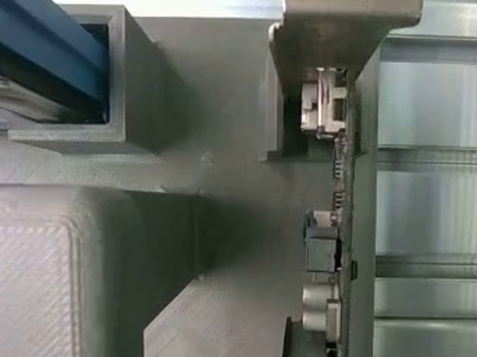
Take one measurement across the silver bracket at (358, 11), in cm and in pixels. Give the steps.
Actual size ~ 1.9 cm
Endpoints: (284, 10), (421, 12)
Apparent size = sqrt((421 - 284)**2 + (12 - 10)**2) = 137 px
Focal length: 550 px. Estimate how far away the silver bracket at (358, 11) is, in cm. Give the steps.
Distance = focal length * actual size / apparent size = 550 * 1.9 / 137 = 7.6 cm
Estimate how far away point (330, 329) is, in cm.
12.3
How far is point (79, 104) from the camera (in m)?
0.145
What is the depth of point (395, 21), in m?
0.076
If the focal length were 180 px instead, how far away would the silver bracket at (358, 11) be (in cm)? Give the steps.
Distance = focal length * actual size / apparent size = 180 * 1.9 / 137 = 2.5 cm
